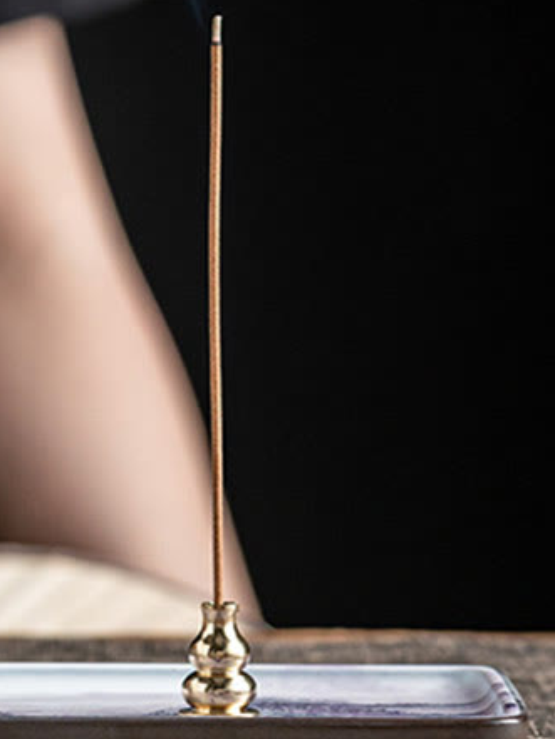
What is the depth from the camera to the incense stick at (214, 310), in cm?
91.2
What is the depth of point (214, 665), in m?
0.904
